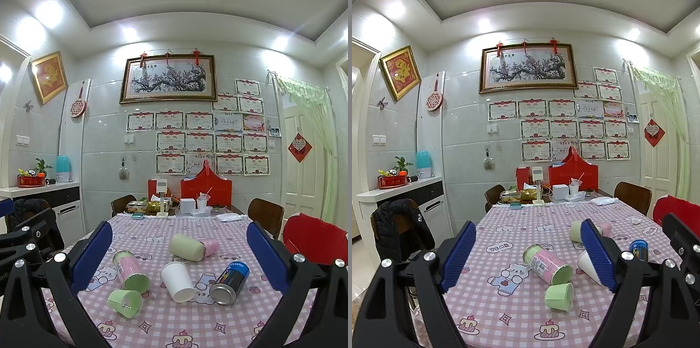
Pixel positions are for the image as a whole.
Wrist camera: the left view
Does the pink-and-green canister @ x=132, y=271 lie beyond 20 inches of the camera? No
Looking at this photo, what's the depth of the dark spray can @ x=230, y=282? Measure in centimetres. 29.1 centimetres.
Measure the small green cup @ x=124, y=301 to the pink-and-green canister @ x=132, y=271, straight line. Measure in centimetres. They're about 8.9 centimetres apart.
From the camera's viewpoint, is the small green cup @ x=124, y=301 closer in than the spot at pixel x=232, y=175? Yes
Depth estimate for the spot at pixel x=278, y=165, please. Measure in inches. Its depth is about 57.4 inches.
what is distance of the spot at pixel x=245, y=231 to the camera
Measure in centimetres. 73.2 centimetres, roughly.
